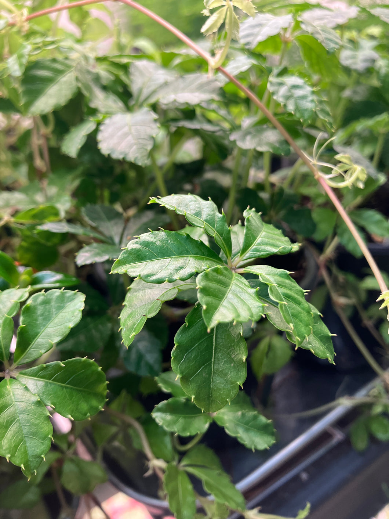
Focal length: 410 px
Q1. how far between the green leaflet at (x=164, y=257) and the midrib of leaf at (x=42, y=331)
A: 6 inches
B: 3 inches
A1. B

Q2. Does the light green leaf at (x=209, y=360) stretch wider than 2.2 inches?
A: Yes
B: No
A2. B

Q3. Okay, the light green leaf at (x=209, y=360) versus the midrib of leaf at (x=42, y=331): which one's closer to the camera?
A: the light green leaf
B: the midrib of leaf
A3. A

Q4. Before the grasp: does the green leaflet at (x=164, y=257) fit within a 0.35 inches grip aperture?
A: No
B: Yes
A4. A

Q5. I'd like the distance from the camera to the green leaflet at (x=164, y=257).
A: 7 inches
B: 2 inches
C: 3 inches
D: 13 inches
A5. A

